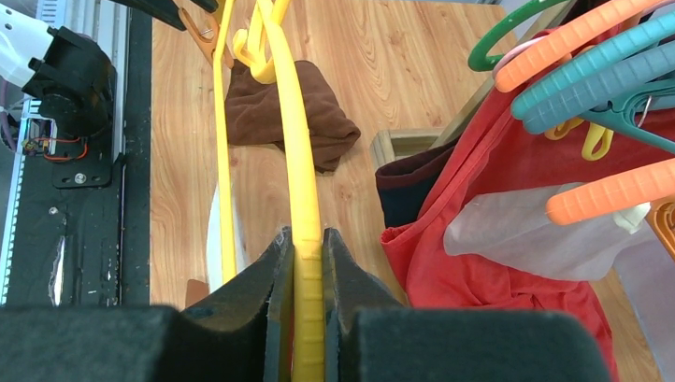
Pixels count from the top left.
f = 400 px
[INFO] the spot at <564, 28> depth from viewpoint (inches): 8.1
[INFO] camera depth of the spot at <568, 273> (inches): 16.6
[INFO] sensor-to-spot at <203, 78> distance (inches): 24.9
[INFO] closer one (the spot at <553, 186>, the spot at <601, 7>): spot at <601, 7>
[INFO] the spot at <380, 60> distance to camera (inches): 28.7
[INFO] the spot at <430, 132> depth from viewpoint (inches): 24.5
